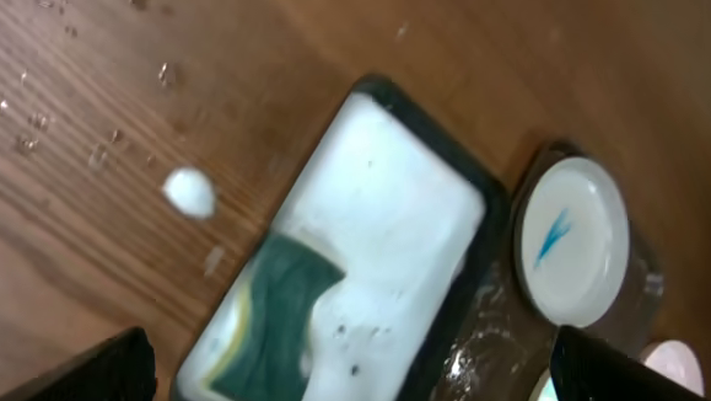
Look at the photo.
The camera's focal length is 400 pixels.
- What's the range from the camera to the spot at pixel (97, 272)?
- Looks like 0.247 metres.
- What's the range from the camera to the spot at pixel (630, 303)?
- Looks like 0.506 metres.
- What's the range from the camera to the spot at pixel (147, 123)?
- Looks like 0.262 metres.
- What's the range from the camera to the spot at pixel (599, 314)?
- Looks like 0.460 metres.
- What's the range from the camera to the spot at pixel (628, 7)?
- Looks like 0.524 metres.
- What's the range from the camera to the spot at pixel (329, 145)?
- Looks like 0.309 metres.
